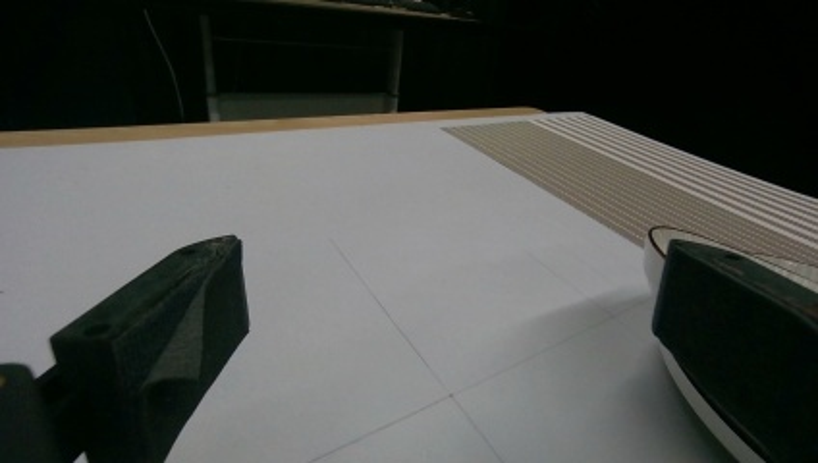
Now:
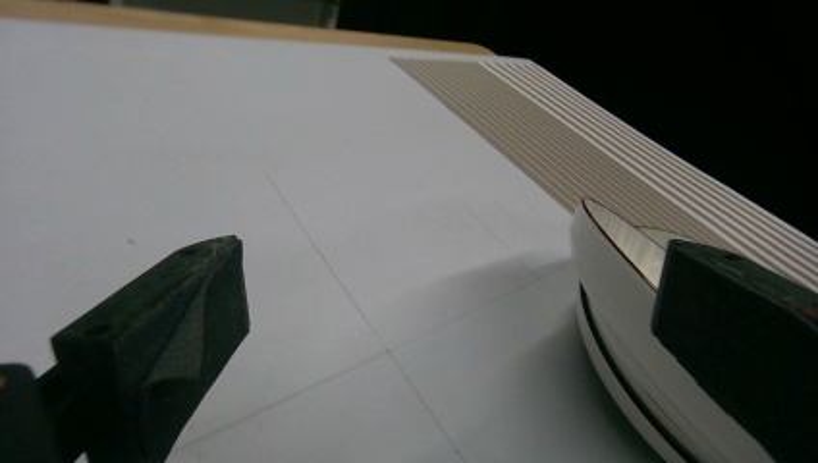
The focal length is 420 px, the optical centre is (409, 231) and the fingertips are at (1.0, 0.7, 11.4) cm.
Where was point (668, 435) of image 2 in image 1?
out of view
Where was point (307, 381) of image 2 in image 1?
[368, 426]
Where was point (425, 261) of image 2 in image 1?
[488, 307]
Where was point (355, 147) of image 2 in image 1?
[412, 207]
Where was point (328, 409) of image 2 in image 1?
[390, 455]
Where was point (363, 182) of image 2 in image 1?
[420, 237]
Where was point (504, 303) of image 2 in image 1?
[578, 344]
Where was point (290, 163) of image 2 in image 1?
[349, 225]
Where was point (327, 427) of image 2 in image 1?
out of view
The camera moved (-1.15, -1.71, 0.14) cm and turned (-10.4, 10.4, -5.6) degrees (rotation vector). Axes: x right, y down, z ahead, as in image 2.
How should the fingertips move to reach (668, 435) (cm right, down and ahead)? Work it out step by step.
Match in image 1: out of view, so can't triangulate
Estimated depth ≈ 16.2 cm
Right of the camera = (x − centre x) × depth / focal length = (668 − 409) × 16.2 / 420 = 10.0 cm
Down from the camera = (y − centre y) × depth / focal length = (435 − 231) × 16.2 / 420 = 7.9 cm
From the fingertips = (right, down, depth) − fingertips = (10.0, 7.9, 16.2) − (1.0, 0.7, 11.4) = (9.0, 7.2, 4.8) cm
Between the fingers? no
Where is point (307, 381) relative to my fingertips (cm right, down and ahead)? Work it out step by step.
Match in image 1: (368, 426)
Lens distortion: small
Corrected for the turn = (368, 426) rotated by (10.4, -10.4, 5.6) degrees = (279, 337)
Shift in y = 337 − 381 = -44 px
Pixels from centre = 337 − 231 = 106 px
Depth = (focal length × move down − pixels from centre × move ahead) / shift = (420 × (-1.71) − 106 × 0.14) / (-44) = (-718.2 − 14.84) / (-44) = -733.04 / (-44) = 16.7 cm
Right of the camera = (x − centre x) × depth / focal length = (307 − 409) × 16.7 / 420 = -4.1 cm
Down from the camera = (y − centre y) × depth / focal length = (381 − 231) × 16.7 / 420 = 6.0 cm
From the fingertips = (right, down, depth) − fingertips = (-4.1, 6.0, 16.7) − (1.0, 0.7, 11.4) = (-5.1, 5.3, 5.3) cm
Between the fingers? no
